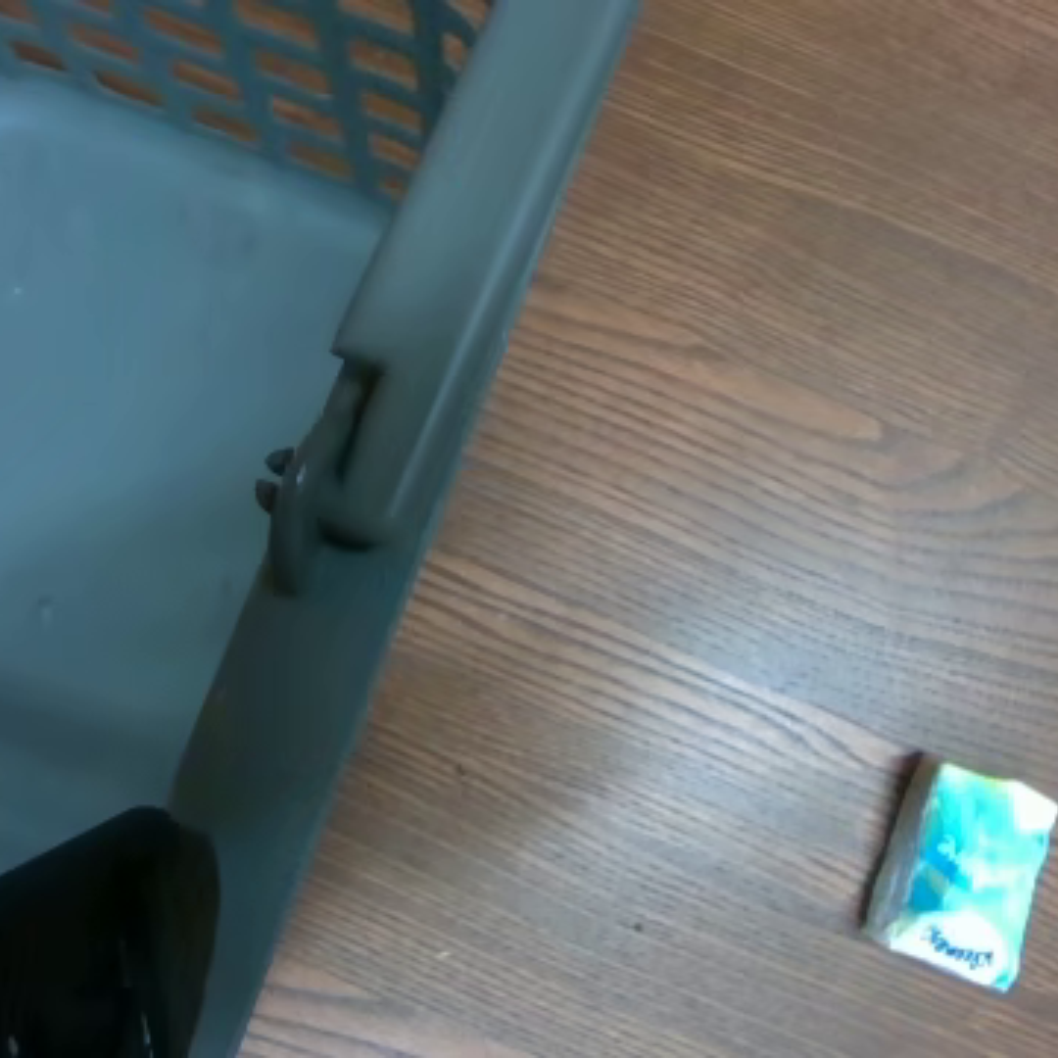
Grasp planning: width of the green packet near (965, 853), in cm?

5.4 cm

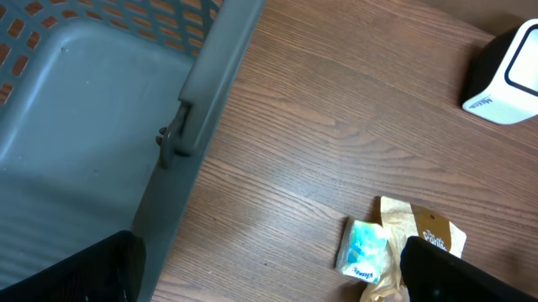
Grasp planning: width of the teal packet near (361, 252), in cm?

5.6 cm

